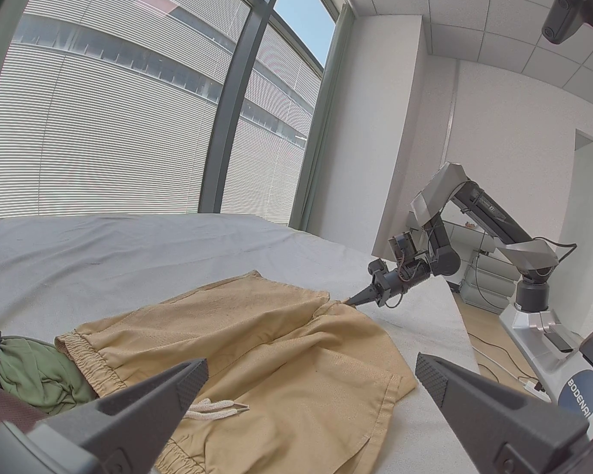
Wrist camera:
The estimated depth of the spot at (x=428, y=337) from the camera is 17.9 inches.
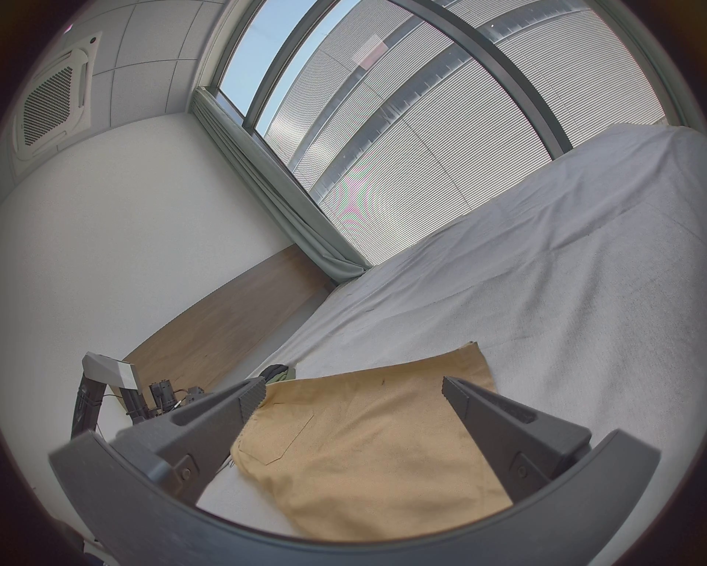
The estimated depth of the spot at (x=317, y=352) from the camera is 22.0 inches.
